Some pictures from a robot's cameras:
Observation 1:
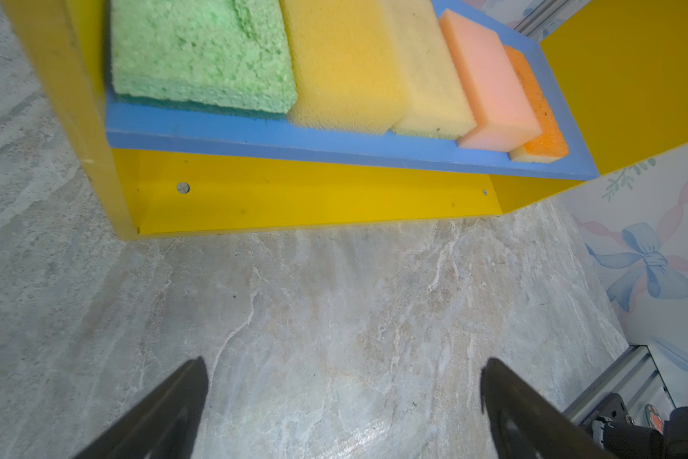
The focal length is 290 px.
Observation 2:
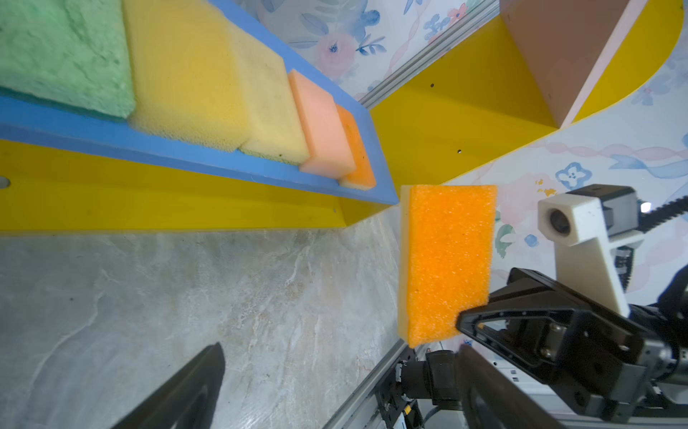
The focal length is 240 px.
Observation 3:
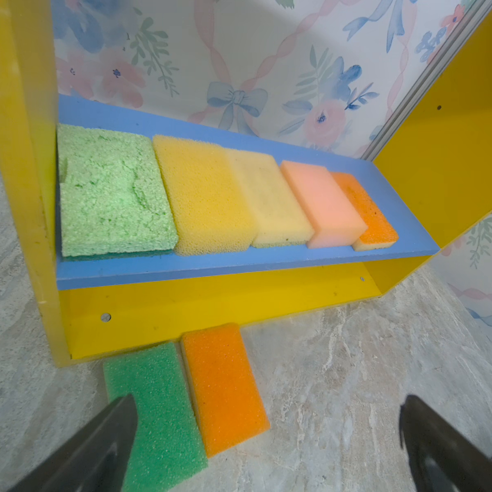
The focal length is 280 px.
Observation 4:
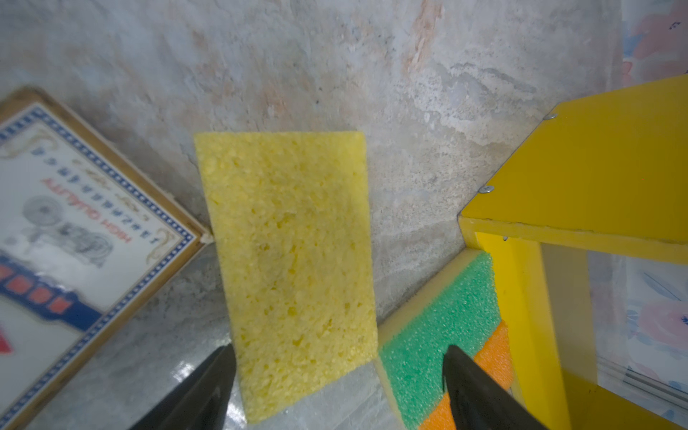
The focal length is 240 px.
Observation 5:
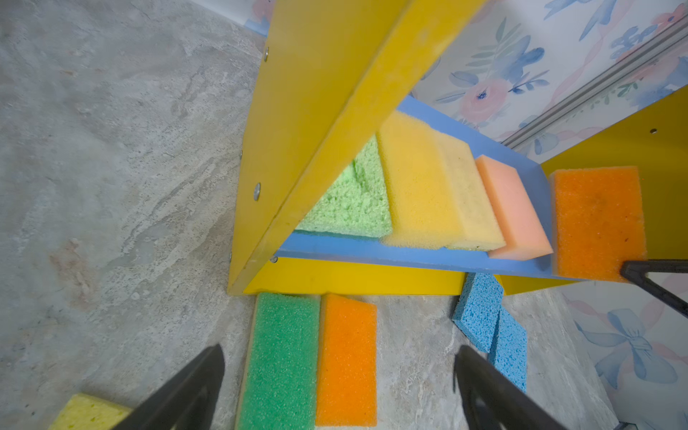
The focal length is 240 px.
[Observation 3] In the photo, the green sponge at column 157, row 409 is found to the left of the gripper.
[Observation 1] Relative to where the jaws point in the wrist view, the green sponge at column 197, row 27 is 98 millimeters up.
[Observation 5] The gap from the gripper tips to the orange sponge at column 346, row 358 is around 189 millimeters.
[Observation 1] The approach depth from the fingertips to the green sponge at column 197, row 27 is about 79 millimeters.
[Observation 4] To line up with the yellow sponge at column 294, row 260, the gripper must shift left.
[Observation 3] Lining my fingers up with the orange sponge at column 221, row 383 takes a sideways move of 48 millimeters left.
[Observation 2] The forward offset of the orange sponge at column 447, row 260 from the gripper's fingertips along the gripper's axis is 87 millimeters.
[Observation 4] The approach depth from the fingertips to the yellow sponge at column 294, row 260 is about 29 millimeters.
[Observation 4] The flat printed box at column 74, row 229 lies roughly 94 millimeters from the fingertips.
